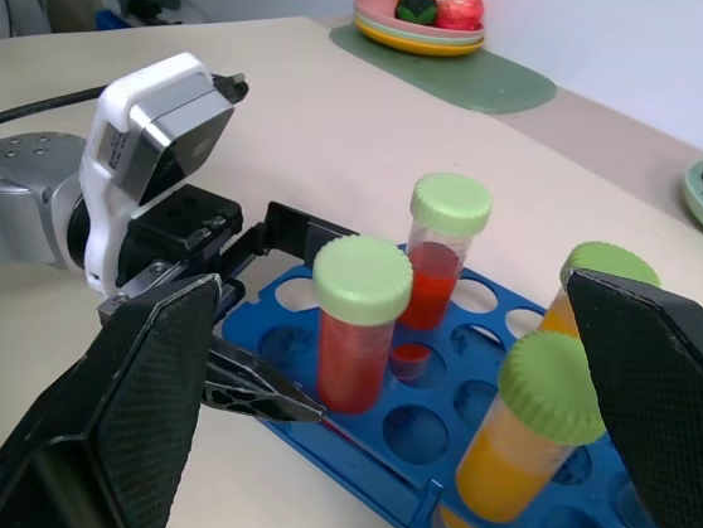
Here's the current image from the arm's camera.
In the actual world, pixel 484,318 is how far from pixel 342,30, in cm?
62.9
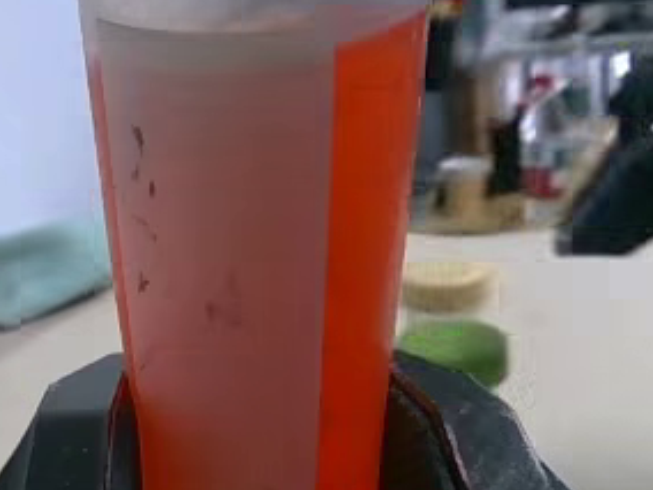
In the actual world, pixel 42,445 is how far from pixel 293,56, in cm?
3.9
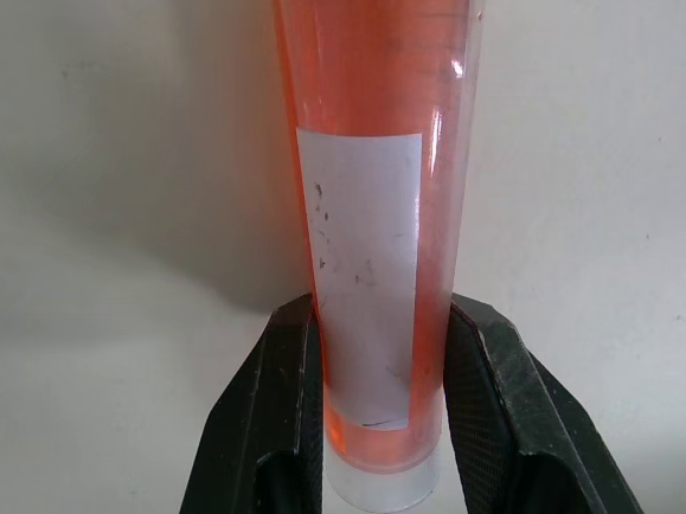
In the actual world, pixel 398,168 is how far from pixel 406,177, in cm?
0.2
